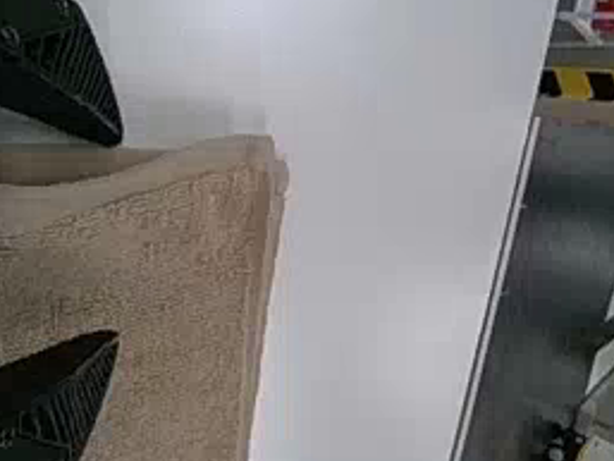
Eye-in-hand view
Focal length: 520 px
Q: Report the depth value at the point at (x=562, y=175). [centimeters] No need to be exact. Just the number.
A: 351
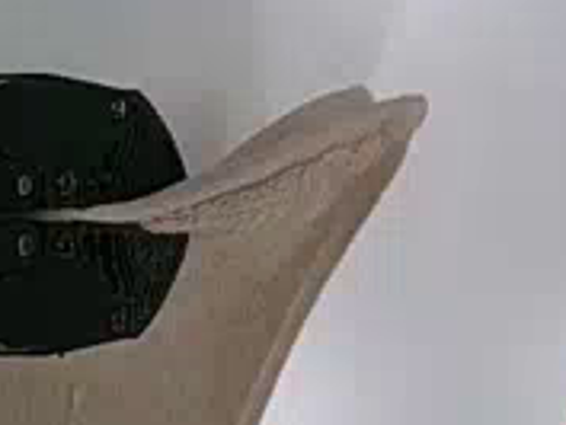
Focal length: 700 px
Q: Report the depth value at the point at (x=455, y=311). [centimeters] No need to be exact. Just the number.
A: 40
